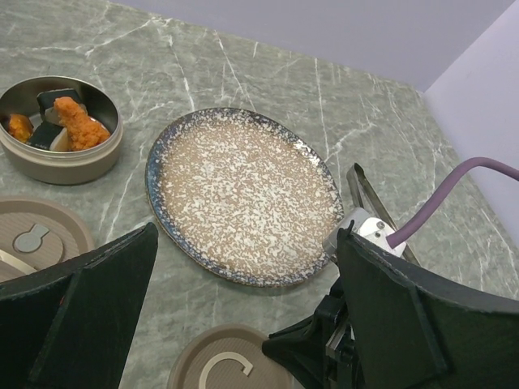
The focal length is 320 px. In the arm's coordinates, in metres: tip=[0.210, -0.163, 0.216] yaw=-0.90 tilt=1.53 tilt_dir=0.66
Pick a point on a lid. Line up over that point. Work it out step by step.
Lid: pixel (224, 358)
Where the gripper would land: (162, 332)
Offset right in the image ≈ 0.058 m
Offset up in the image ≈ -0.020 m
Image right, in the arm's axes = (cos(yaw), sin(yaw)) = (cos(-0.90), sin(-0.90)) = (0.622, -0.783)
Image up, in the arm's axes = (-sin(yaw), cos(yaw)) = (0.783, 0.622)
Move = offset right × image right + offset up × image up = 0.058 × (0.622, -0.783) + (-0.020) × (0.783, 0.622) = (0.020, -0.058) m
Goal = tip + move = (0.210, -0.163) + (0.020, -0.058) = (0.230, -0.221) m
Length of the move = √(0.020² + (-0.058)²) = 0.061 m
Lined up to begin with (within 0.02 m)? 0.061 ≥ 0.02, so no
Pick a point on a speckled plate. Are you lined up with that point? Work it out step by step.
Speckled plate: pixel (242, 194)
Where the gripper would land: (162, 332)
Offset right in the image ≈ 0.067 m
Offset up in the image ≈ 0.176 m
Image right, in the arm's axes = (cos(yaw), sin(yaw)) = (cos(-0.90), sin(-0.90)) = (0.622, -0.783)
Image up, in the arm's axes = (-sin(yaw), cos(yaw)) = (0.783, 0.622)
Move = offset right × image right + offset up × image up = 0.067 × (0.622, -0.783) + 0.176 × (0.783, 0.622) = (0.179, 0.057) m
Goal = tip + move = (0.210, -0.163) + (0.179, 0.057) = (0.389, -0.106) m
Length of the move = √(0.179² + 0.057²) = 0.188 m
Lined up (within 0.02 m)? 0.188 ≥ 0.02, so no
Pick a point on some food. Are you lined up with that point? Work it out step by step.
Food: pixel (20, 126)
Where the gripper would land: (162, 332)
Offset right in the image ≈ -0.173 m
Offset up in the image ≈ 0.150 m
Image right, in the arm's axes = (cos(yaw), sin(yaw)) = (cos(-0.90), sin(-0.90)) = (0.622, -0.783)
Image up, in the arm's axes = (-sin(yaw), cos(yaw)) = (0.783, 0.622)
Move = offset right × image right + offset up × image up = -0.173 × (0.622, -0.783) + 0.150 × (0.783, 0.622) = (0.010, 0.229) m
Goal = tip + move = (0.210, -0.163) + (0.010, 0.229) = (0.220, 0.066) m
Length of the move = √(0.010² + 0.229²) = 0.229 m
Lined up (within 0.02 m)? 0.229 ≥ 0.02, so no
